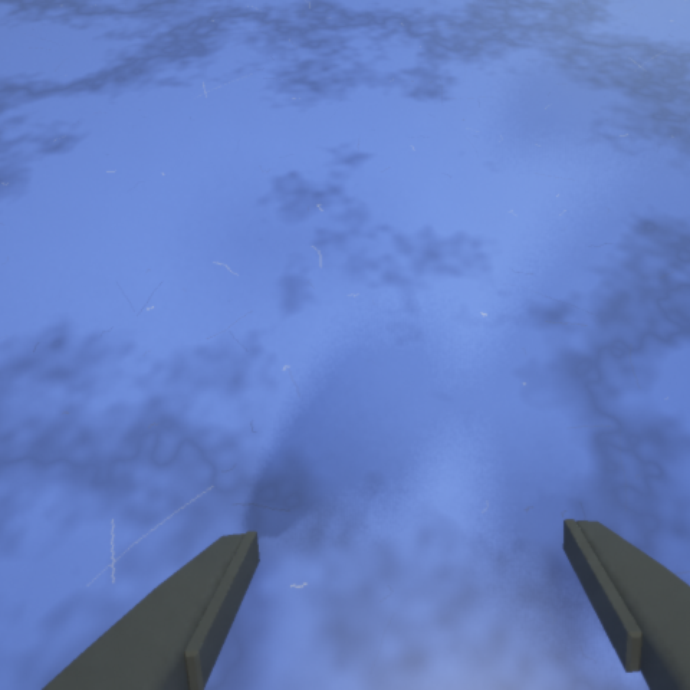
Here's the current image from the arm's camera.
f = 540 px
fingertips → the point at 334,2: 289mm
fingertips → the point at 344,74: 210mm
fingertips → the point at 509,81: 206mm
